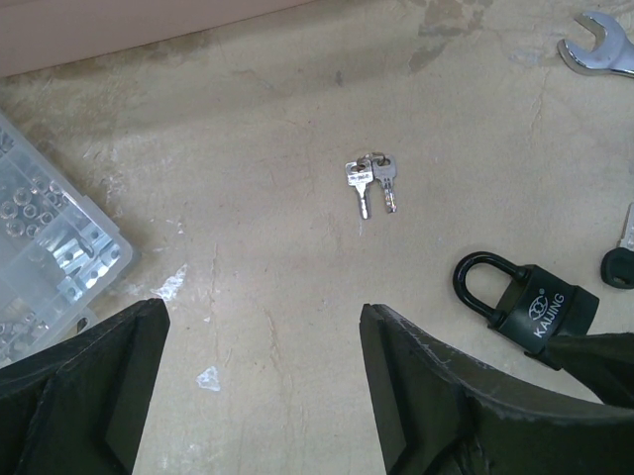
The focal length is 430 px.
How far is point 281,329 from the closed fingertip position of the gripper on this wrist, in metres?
0.156

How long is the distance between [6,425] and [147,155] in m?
0.264

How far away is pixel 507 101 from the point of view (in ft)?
1.058

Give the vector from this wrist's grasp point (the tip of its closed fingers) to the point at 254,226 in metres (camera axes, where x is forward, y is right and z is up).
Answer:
(0.154, -0.026, 0.034)

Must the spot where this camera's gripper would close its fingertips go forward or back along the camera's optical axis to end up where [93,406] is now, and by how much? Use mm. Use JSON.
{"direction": "back", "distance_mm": 59}

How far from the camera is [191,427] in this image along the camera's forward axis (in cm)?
28.8

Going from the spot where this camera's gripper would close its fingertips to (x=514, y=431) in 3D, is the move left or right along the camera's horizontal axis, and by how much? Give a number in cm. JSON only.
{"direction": "right", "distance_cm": 4.4}

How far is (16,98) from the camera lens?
29.0 cm

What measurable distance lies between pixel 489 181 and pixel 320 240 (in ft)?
0.428

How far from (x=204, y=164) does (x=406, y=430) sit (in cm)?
24.5

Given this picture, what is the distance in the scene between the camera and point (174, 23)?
27.8cm

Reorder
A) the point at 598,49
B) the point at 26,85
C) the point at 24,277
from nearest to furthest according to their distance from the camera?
the point at 24,277
the point at 26,85
the point at 598,49

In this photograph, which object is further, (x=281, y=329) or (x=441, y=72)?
(x=441, y=72)

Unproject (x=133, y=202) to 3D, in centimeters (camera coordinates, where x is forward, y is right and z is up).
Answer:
(29.4, -13.1, 2.5)

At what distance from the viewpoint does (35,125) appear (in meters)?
0.291

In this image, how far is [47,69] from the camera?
29.3cm

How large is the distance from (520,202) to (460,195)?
0.045 metres

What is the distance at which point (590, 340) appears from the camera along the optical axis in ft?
0.687

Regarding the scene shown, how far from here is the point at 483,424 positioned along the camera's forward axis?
0.062 meters

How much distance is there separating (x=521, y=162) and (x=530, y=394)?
0.923 ft

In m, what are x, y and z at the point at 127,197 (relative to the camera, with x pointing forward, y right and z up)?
(0.294, -0.136, 0.029)

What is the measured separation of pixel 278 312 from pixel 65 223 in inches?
5.92

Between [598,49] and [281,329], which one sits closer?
[281,329]

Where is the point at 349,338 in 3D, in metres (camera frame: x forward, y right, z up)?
(0.302, 0.022, -0.072)

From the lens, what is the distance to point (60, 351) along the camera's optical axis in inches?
3.52

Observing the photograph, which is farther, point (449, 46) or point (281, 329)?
point (449, 46)

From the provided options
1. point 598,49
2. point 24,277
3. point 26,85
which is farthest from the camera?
point 598,49
